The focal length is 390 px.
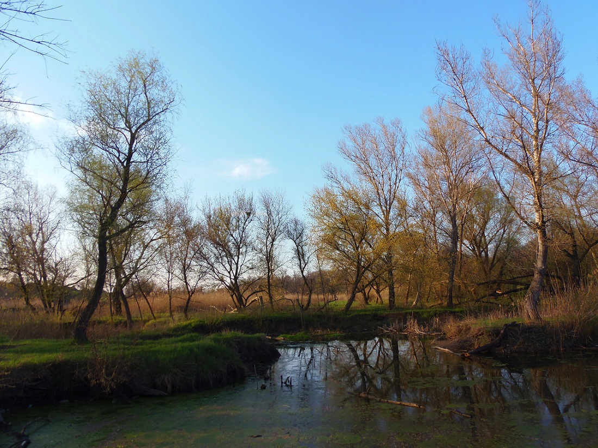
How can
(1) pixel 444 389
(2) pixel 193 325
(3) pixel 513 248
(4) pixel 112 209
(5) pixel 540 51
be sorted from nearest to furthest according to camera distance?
(1) pixel 444 389 < (4) pixel 112 209 < (5) pixel 540 51 < (2) pixel 193 325 < (3) pixel 513 248

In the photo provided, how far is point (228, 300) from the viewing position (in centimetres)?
2967

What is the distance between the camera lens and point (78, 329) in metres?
12.5

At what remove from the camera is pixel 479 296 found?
25359 millimetres

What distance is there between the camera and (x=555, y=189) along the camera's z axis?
64.2ft

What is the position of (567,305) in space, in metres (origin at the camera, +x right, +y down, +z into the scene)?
(10.16, 3.08, 14.70)

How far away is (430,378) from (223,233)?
759 inches

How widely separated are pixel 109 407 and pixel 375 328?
57.2ft

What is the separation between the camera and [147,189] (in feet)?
55.5

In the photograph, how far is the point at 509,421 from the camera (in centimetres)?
733

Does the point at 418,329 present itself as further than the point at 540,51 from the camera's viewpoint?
Yes

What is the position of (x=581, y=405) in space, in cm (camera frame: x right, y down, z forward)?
(603, 387, 829)

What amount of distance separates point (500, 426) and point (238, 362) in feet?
25.2

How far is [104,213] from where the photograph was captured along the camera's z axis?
13.6 metres

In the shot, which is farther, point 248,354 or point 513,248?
point 513,248

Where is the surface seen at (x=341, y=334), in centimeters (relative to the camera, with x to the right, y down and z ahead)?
(237, 623, 2186)

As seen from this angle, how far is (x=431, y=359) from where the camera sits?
13.8m

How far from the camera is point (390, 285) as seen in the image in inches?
1037

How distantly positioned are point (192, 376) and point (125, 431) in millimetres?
3287

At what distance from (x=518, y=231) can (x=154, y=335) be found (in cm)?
2460

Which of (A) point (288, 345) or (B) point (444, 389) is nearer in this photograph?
(B) point (444, 389)

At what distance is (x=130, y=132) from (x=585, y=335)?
61.1 ft

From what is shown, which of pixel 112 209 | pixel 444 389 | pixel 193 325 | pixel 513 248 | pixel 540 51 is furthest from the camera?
pixel 513 248
